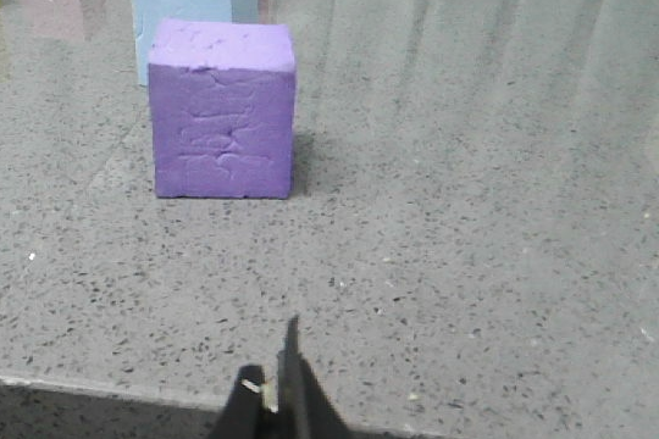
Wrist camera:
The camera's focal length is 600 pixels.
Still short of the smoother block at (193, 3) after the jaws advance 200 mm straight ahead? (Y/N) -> Y
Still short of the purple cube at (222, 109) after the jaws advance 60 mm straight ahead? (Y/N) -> Y
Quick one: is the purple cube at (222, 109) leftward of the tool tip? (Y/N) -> Y
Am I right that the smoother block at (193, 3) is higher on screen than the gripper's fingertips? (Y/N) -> Y.
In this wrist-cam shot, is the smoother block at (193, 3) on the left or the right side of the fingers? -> Going by the photo, left.
